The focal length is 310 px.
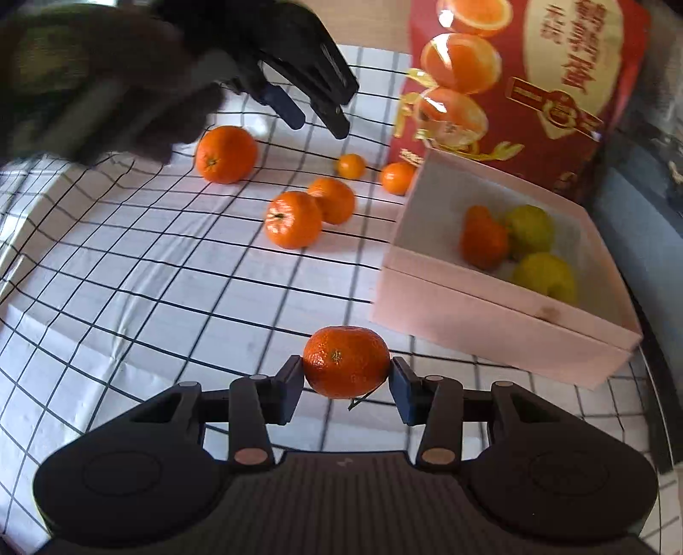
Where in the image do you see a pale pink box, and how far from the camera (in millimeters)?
(491,325), 186 millimeters

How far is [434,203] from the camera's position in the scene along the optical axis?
0.324 m

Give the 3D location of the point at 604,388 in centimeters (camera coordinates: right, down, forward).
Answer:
(21.9, 8.6, 19.2)

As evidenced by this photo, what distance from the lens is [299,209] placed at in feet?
0.794

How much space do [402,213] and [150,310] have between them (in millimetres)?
192

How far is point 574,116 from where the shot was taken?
0.230 m

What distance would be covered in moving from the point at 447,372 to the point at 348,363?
0.108 metres

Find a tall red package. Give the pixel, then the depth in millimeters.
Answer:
(555, 86), 220 millimeters

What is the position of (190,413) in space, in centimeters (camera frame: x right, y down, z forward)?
(-3.8, 3.1, 6.8)

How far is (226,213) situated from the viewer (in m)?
0.297

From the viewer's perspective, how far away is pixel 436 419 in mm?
70

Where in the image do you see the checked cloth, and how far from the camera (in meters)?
(171, 278), 0.229 meters

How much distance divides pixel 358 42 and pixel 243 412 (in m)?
0.434

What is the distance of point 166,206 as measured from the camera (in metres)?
0.298

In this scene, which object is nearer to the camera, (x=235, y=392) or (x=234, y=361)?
(x=235, y=392)

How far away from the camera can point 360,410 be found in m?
0.176

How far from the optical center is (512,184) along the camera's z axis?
0.295 metres

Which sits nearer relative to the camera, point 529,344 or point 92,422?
point 92,422

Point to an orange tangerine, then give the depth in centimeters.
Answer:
[347, 362], 11.9 centimeters

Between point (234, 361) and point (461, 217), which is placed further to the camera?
point (461, 217)

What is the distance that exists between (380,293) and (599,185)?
1.119 ft
